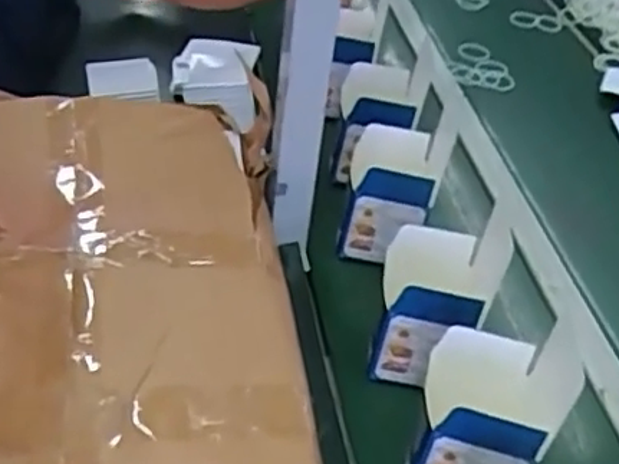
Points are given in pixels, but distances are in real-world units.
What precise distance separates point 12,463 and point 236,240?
27.6cm

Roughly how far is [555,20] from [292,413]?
3.027 ft

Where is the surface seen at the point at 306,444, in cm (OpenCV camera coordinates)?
(-0.3, 15.5, 60.5)

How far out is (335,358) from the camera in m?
0.791

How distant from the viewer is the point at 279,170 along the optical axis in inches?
33.30

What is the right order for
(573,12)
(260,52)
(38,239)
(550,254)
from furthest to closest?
(573,12) → (260,52) → (550,254) → (38,239)

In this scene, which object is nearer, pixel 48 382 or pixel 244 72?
pixel 48 382

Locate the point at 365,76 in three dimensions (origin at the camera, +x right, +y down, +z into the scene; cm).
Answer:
(6.7, -18.7, 98.6)

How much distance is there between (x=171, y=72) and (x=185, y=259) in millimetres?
461

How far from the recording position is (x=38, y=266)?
2.251ft

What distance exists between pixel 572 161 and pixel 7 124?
72.8 centimetres

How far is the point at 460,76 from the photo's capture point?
47.52 inches

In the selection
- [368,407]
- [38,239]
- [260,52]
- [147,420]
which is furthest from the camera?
[260,52]

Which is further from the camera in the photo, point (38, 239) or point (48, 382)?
point (38, 239)

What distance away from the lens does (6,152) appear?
0.729 meters

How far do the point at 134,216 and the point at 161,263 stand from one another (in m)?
0.053

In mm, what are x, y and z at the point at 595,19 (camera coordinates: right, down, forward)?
(447, -334, 1305)

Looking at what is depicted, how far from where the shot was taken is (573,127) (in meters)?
1.127

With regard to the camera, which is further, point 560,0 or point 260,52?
point 560,0

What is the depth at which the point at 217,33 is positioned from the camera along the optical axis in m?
1.150

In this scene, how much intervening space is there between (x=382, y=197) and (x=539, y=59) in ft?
1.773

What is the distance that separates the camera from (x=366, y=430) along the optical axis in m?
0.789

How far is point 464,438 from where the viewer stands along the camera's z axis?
0.634 m
